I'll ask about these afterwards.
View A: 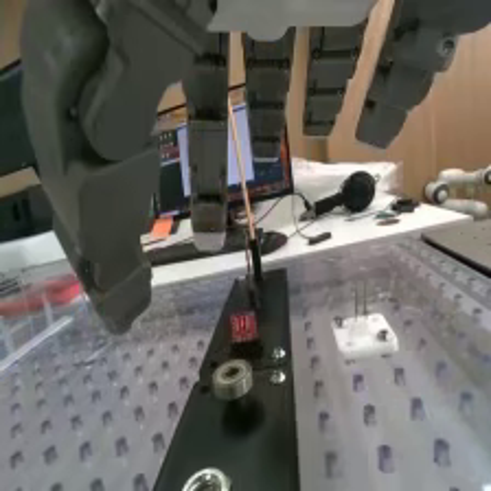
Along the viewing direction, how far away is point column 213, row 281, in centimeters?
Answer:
About 42.7 cm
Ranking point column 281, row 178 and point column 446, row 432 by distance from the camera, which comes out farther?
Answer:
Point column 281, row 178
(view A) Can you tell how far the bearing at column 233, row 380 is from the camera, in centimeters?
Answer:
About 16.8 cm
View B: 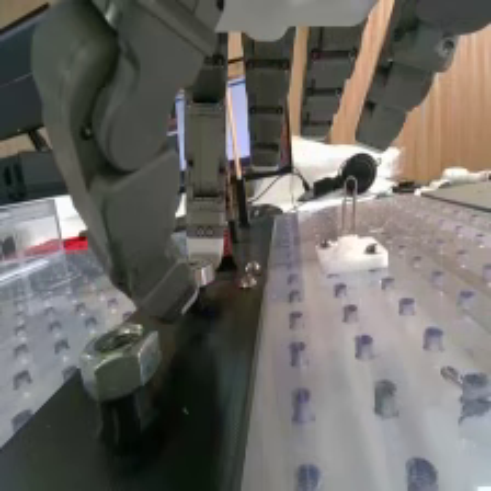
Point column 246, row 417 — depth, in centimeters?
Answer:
About 8.4 cm
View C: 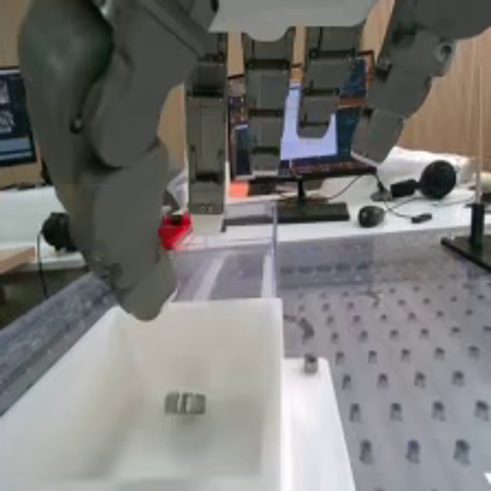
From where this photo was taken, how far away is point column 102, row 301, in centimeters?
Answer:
About 35.7 cm
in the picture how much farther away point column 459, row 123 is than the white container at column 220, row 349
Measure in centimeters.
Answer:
About 220.8 cm
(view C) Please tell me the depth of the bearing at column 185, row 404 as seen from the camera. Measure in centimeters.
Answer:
About 17.9 cm
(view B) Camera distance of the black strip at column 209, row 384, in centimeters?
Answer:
About 9.5 cm
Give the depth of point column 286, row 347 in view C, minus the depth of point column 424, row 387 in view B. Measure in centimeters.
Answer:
15.5 cm
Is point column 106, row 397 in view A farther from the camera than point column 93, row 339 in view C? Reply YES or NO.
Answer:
YES
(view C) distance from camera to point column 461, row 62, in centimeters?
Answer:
About 231.3 cm
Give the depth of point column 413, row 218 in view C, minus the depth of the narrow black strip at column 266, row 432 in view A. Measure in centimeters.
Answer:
64.2 cm
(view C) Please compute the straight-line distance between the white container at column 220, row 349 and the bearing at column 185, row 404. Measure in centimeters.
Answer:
About 3.4 cm
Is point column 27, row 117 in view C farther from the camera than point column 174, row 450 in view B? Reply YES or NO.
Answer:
YES
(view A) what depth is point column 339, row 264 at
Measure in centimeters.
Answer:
About 37.8 cm
